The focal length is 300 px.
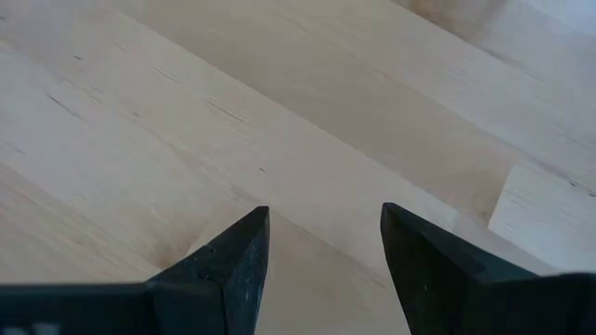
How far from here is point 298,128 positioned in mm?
153

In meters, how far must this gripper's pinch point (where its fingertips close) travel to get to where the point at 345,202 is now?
0.038

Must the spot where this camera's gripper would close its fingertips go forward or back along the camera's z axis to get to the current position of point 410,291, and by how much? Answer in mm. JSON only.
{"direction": "back", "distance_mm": 24}

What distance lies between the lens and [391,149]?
0.154 m

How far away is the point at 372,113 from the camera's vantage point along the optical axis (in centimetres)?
15.8

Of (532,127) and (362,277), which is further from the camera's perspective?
(532,127)

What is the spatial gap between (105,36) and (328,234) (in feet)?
0.509

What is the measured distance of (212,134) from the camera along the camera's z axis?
0.149 metres

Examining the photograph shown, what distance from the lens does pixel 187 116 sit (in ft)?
0.495

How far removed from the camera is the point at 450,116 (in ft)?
0.527

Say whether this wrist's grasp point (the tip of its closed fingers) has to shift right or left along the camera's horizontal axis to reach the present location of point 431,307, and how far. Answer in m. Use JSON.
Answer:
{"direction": "right", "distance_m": 0.023}

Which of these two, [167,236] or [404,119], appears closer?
[167,236]

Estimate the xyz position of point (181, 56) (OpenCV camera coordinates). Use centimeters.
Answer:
(-6.2, -5.9, 15.9)

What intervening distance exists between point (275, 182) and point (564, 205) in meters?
0.147

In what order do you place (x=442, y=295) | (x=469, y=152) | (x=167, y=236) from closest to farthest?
(x=442, y=295)
(x=167, y=236)
(x=469, y=152)

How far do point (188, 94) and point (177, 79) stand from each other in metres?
0.011

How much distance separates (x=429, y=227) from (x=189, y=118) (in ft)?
0.393

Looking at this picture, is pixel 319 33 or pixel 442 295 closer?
pixel 442 295

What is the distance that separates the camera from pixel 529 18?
0.596 ft

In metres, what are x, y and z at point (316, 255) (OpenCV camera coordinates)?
(0.008, 0.040, 0.138)

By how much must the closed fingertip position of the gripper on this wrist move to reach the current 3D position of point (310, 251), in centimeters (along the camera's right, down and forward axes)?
(-0.5, 1.9, 2.9)

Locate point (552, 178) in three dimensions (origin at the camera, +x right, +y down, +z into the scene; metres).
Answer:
(0.132, 0.005, 0.155)

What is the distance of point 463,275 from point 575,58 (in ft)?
0.633

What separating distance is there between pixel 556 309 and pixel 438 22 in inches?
6.92

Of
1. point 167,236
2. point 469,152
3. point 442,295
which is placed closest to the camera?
point 442,295

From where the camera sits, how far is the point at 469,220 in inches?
5.78

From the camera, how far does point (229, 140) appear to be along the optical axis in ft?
0.489
